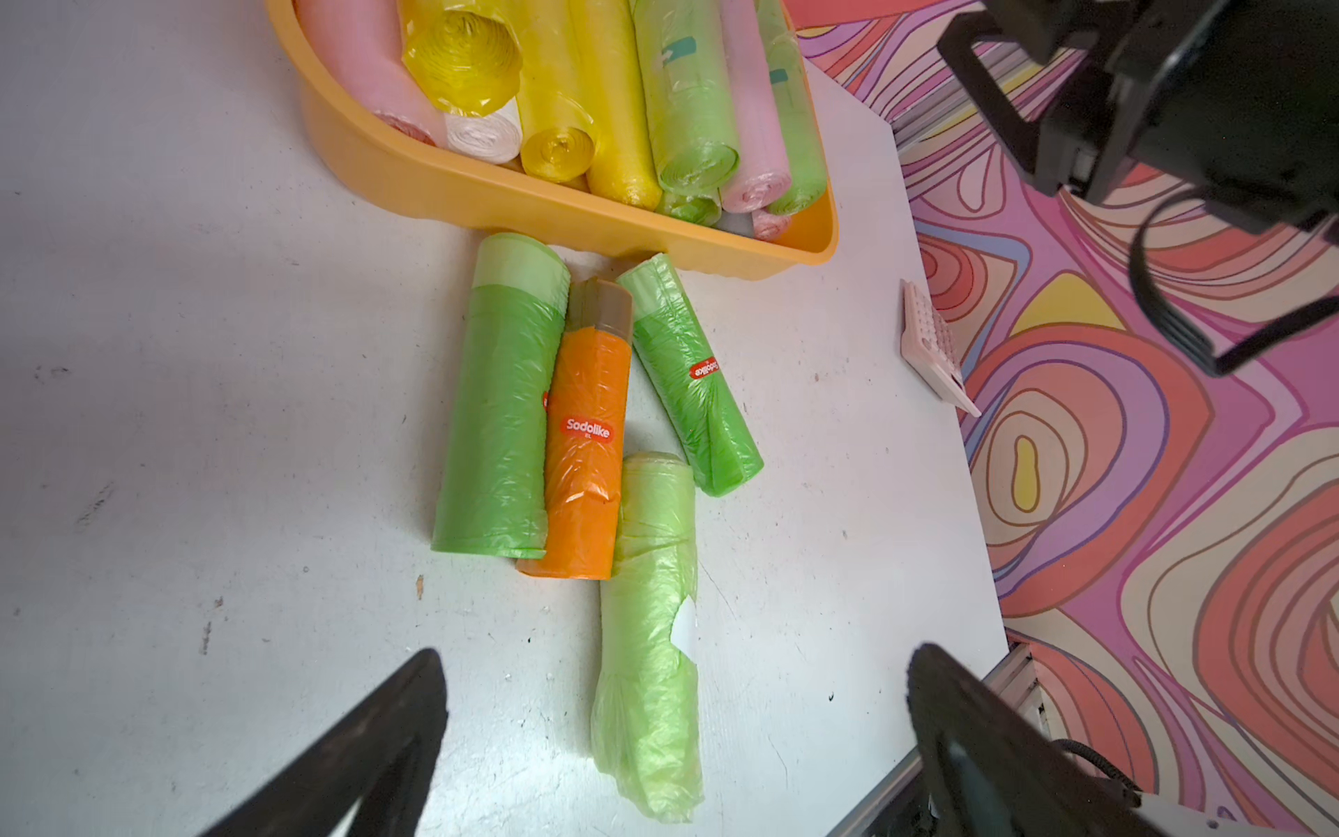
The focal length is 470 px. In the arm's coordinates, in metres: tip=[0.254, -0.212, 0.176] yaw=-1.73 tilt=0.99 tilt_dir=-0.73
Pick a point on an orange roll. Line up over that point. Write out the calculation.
Orange roll: at (585, 434)
Going straight down, the gripper lands at: (445, 618)
Error right in the image ≈ 0.043 m
Error up in the image ≈ 0.080 m
Image right, in the arm's axes = (cos(yaw), sin(yaw)) = (cos(-1.73), sin(-1.73)) = (-0.159, -0.987)
Image up, in the arm's axes = (-sin(yaw), cos(yaw)) = (0.987, -0.159)
Move = error right × image right + error up × image up = 0.043 × (-0.159, -0.987) + 0.080 × (0.987, -0.159) = (0.072, -0.055) m
Goal = tip + move = (0.254, -0.212) + (0.072, -0.055) = (0.326, -0.267) m
Distance to move = √(0.072² + (-0.055)²) = 0.091 m
Lined up already (within 0.02 m)? 0.091 ≥ 0.02, so no
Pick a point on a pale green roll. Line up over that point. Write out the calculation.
Pale green roll: at (649, 637)
Going straight down, the gripper lands at: (445, 618)
Error right in the image ≈ 0.081 m
Error up in the image ≈ -0.008 m
Image right, in the arm's axes = (cos(yaw), sin(yaw)) = (cos(-1.73), sin(-1.73)) = (-0.159, -0.987)
Image up, in the arm's axes = (-sin(yaw), cos(yaw)) = (0.987, -0.159)
Move = error right × image right + error up × image up = 0.081 × (-0.159, -0.987) + (-0.008) × (0.987, -0.159) = (-0.021, -0.079) m
Goal = tip + move = (0.254, -0.212) + (-0.021, -0.079) = (0.233, -0.291) m
Distance to move = √((-0.021)² + (-0.079)²) = 0.082 m
Lined up already (within 0.02 m)? 0.082 ≥ 0.02, so no
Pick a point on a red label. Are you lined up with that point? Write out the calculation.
Red label: at (709, 367)
Going straight down, the gripper lands at: (445, 618)
Error right in the image ≈ 0.125 m
Error up in the image ≈ 0.134 m
Image right, in the arm's axes = (cos(yaw), sin(yaw)) = (cos(-1.73), sin(-1.73)) = (-0.159, -0.987)
Image up, in the arm's axes = (-sin(yaw), cos(yaw)) = (0.987, -0.159)
Move = error right × image right + error up × image up = 0.125 × (-0.159, -0.987) + 0.134 × (0.987, -0.159) = (0.112, -0.145) m
Goal = tip + move = (0.254, -0.212) + (0.112, -0.145) = (0.366, -0.357) m
Distance to move = √(0.112² + (-0.145)²) = 0.183 m
Lined up (within 0.02 m)? 0.183 ≥ 0.02, so no
